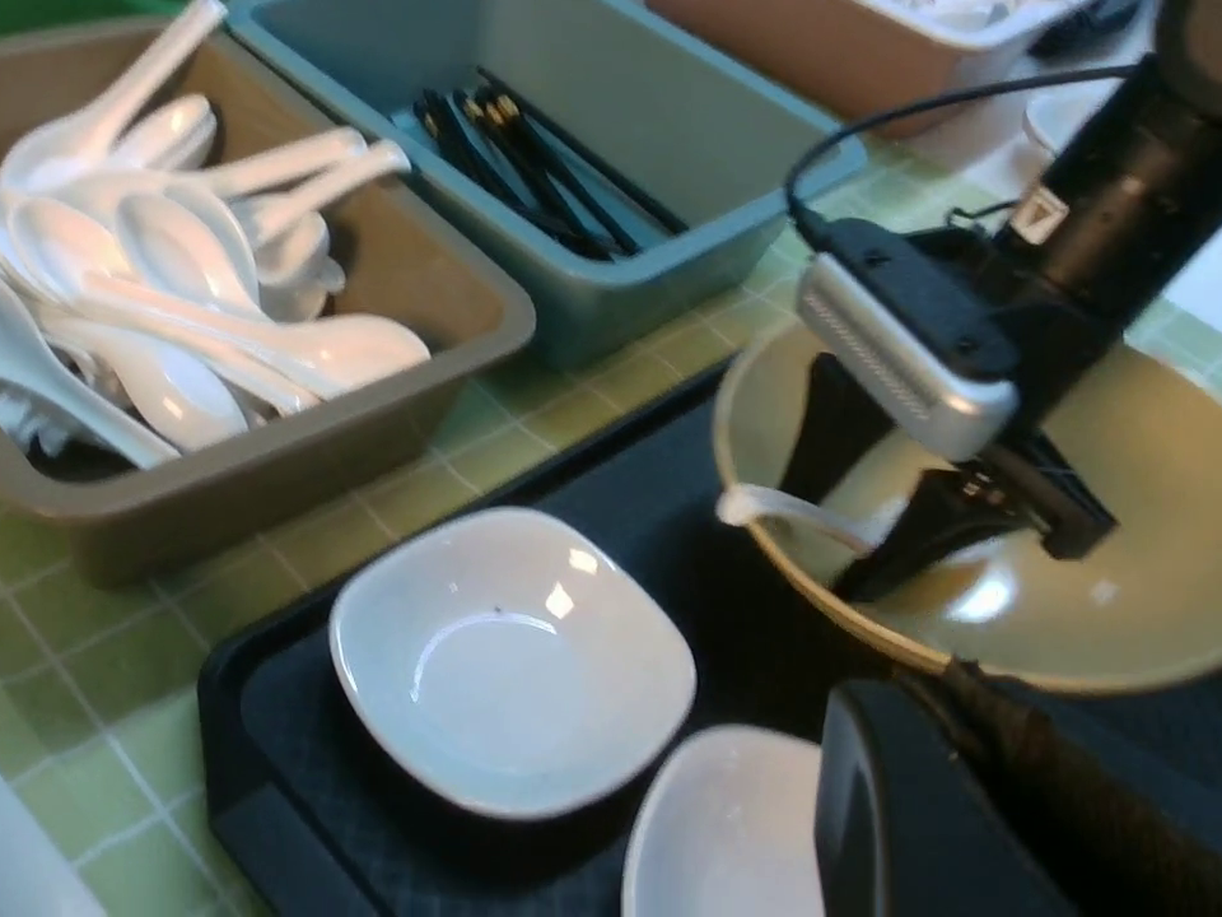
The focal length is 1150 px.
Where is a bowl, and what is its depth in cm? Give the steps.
Position in the image: (509, 653)
Edges: (410, 541), (611, 790)
Size in pixels = √((611 - 410)² + (790 - 541)²) = 320 px
Actual size ≈ 12.6 cm
Depth = focal length × actual size / size in pixels = 1150 × 12.6 / 320 = 45.3 cm
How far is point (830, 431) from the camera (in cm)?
43.9
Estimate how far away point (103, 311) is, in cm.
50.1
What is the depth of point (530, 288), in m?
0.541
